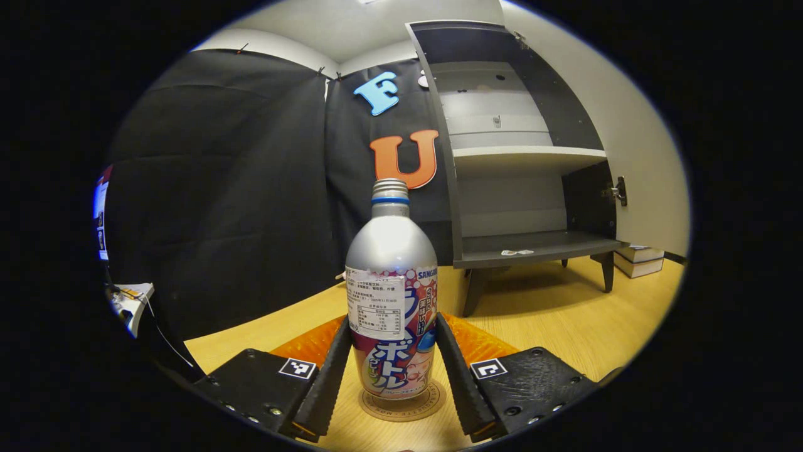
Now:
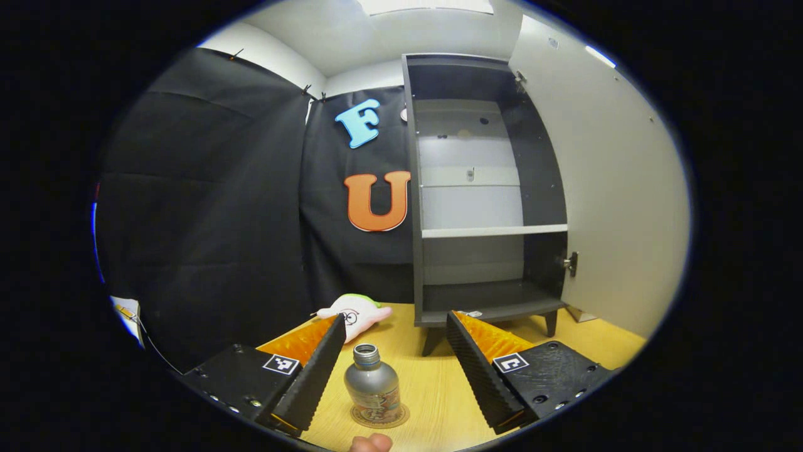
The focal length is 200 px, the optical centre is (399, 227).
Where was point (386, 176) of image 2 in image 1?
[412, 135]
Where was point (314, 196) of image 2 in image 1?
[340, 162]
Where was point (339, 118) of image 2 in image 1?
[357, 91]
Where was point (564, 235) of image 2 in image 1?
[605, 164]
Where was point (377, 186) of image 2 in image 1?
[404, 146]
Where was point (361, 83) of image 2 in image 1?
[374, 61]
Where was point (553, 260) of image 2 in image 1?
[599, 195]
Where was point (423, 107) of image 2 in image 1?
[439, 69]
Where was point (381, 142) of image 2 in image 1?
[402, 107]
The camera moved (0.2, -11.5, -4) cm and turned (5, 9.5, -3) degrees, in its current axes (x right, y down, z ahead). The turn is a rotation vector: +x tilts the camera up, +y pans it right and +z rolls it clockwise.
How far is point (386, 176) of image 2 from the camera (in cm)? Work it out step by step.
In image 1: (412, 135)
Lens distortion: too large to triangulate
Estimated depth ≈ 83.6 cm
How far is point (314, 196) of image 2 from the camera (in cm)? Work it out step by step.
In image 1: (340, 162)
Lens distortion: too large to triangulate
Estimated depth ≈ 85.7 cm
